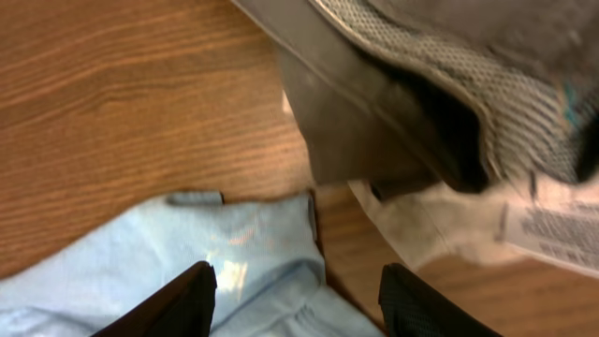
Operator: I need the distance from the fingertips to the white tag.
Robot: 10.9 cm away.
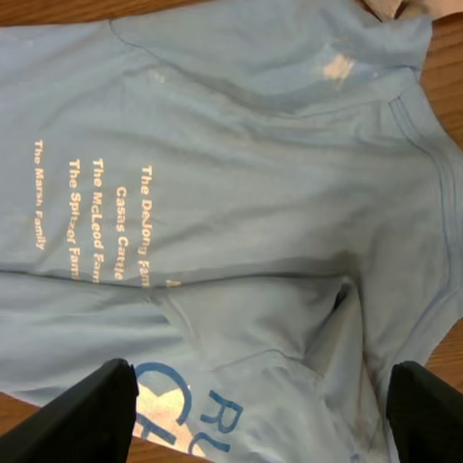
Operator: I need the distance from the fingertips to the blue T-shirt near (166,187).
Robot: 23.9 cm away.
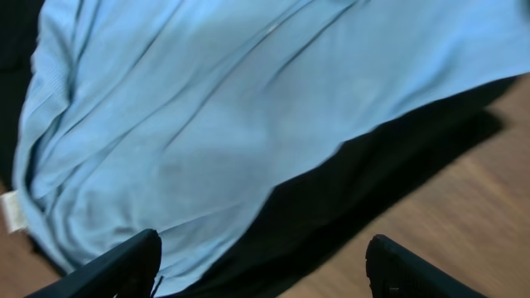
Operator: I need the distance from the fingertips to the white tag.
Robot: 22.1 cm away.
